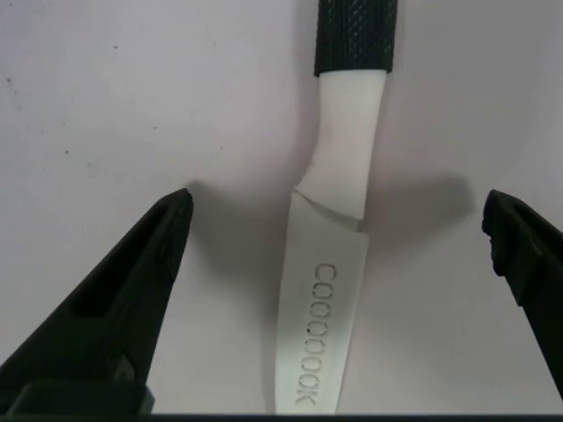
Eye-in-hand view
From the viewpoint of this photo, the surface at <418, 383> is 14.7 cm away.
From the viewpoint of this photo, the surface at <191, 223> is 13.6 cm away.
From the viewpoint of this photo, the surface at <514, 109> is 11.8 cm away.
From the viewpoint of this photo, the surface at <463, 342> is 14.1 cm away.
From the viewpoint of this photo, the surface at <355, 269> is 12.4 cm away.
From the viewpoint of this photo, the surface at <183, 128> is 12.7 cm away.
